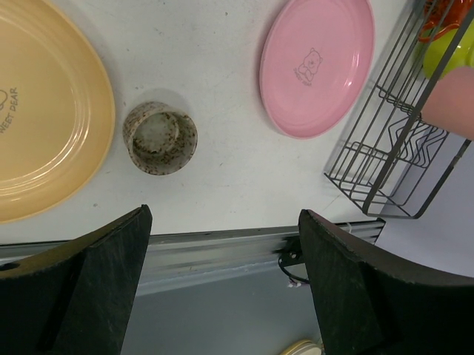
sideways offset of the pale orange plate at column 58, row 107 from fingertips (cm; count left as positive) ... 15.5
remaining gripper advance to the pale orange plate at column 58, row 107 (cm) ... 12.9
tool tip to the dish rack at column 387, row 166 along axis (cm) ... 21.0
the dish rack L/R of the gripper ... right
